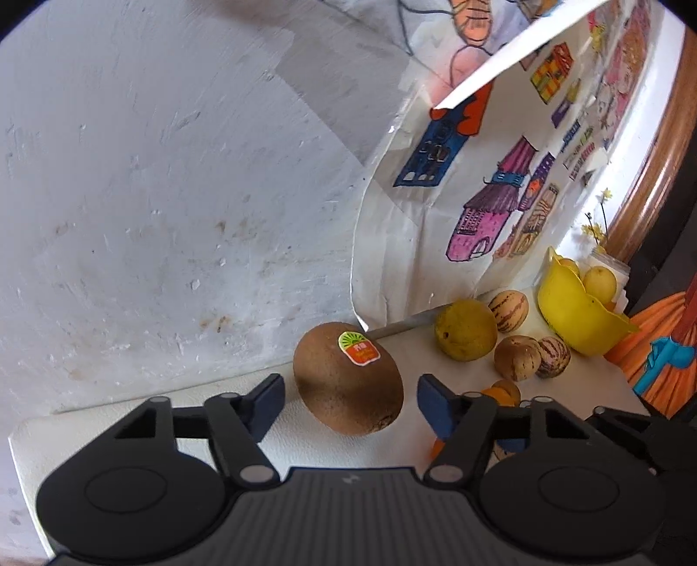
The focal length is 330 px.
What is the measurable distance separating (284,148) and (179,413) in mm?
94

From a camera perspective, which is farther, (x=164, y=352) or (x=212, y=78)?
(x=164, y=352)

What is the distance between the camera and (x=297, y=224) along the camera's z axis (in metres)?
0.13

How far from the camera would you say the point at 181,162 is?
8.3 cm

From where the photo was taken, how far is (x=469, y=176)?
17.7 centimetres

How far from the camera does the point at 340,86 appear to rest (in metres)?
0.10

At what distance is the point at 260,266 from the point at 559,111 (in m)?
0.24

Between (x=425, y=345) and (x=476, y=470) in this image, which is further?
(x=425, y=345)

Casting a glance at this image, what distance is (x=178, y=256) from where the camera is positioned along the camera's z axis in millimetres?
105

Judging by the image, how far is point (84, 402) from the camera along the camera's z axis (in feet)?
0.35

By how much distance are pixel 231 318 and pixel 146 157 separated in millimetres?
85

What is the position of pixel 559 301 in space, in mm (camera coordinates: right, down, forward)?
(319, 1, 421)

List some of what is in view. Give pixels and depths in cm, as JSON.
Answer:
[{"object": "brown kiwi", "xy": [349, 379], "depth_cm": 14.4}, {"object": "white wall", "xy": [174, 174], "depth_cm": 8.5}, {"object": "yellow bowl", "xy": [575, 314], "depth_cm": 39.5}]

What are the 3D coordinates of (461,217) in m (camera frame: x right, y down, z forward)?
(0.075, -0.057, 0.204)

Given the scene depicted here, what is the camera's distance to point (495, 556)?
0.04m

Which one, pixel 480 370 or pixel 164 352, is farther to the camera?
pixel 480 370

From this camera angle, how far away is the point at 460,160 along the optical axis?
162 millimetres

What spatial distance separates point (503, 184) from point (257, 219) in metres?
0.18
